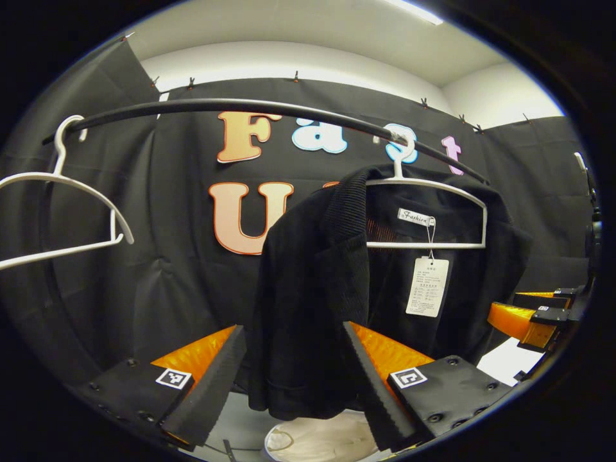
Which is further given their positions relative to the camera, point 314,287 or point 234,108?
point 314,287

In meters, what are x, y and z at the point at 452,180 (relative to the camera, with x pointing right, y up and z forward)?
(0.236, 0.093, 0.265)

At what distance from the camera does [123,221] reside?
0.250 m

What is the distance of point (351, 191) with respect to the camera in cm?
25.8

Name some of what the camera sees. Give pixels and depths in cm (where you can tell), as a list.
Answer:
- bare hanger (56, 212)
- paper tag (427, 287): 24.4 cm
- rail (242, 106): 17.9 cm

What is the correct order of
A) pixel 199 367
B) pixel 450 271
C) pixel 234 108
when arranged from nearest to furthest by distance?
pixel 199 367 → pixel 234 108 → pixel 450 271

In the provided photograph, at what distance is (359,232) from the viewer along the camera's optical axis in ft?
0.808

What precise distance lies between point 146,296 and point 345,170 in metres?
1.018

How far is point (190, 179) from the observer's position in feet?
2.455

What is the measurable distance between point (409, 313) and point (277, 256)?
8.66 inches

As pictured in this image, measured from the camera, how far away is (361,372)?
0.077 m

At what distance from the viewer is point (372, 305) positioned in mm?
275

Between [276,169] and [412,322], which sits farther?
[276,169]

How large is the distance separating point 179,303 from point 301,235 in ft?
2.576

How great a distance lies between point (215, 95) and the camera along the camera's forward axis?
0.737 meters

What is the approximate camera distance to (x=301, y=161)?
825 millimetres

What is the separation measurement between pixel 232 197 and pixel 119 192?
46.6 centimetres

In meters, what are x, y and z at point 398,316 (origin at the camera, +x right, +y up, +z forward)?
(0.136, -0.142, 0.261)
